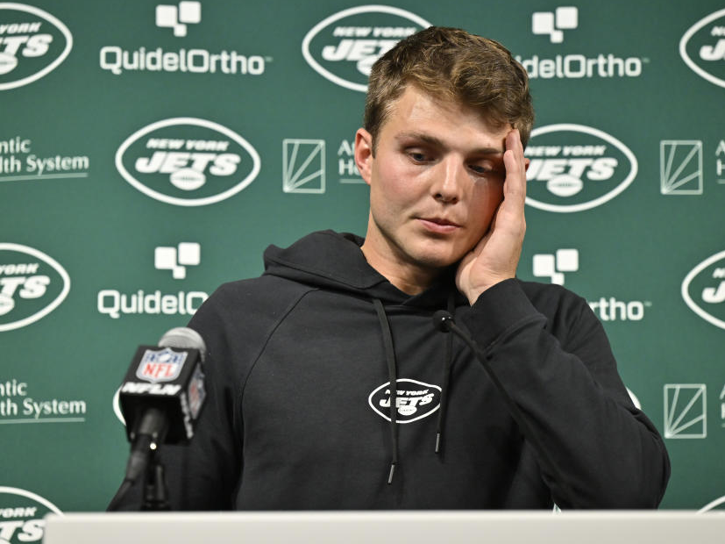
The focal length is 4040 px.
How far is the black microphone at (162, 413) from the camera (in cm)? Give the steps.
Edge pixels: (139, 345), (136, 481)
True size across the line of sight ≈ 15.1 cm
Size in the image = √((139 − 136)² + (481 − 345)²) = 136 px
Depth = focal length × true size / size in the image = 4040 × 15.1 / 136 = 448.6 cm
